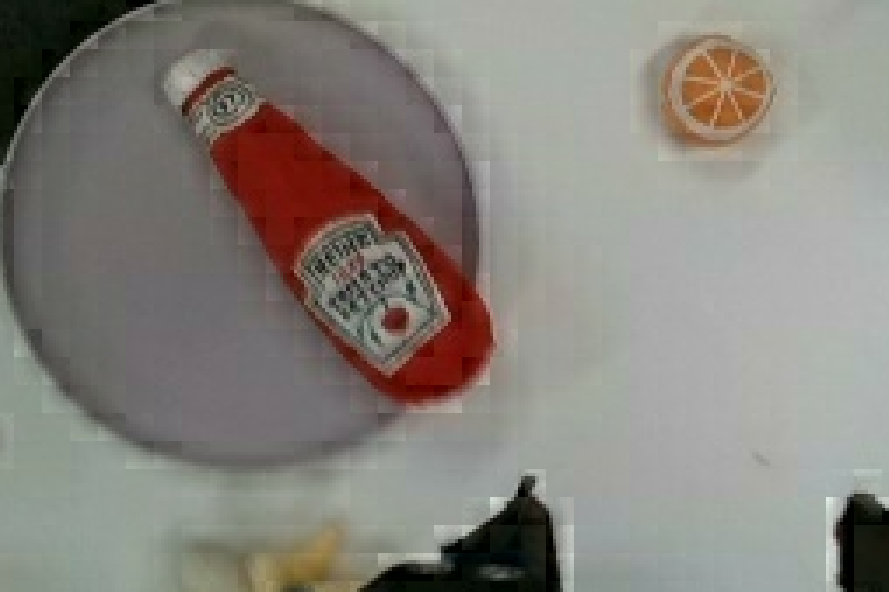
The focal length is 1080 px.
In relation to the pale mauve plate located at x=117, y=288, is the ketchup right or left in the image? Right
Would the gripper, opening to 2.5 cm, be wide enough for the ketchup? No
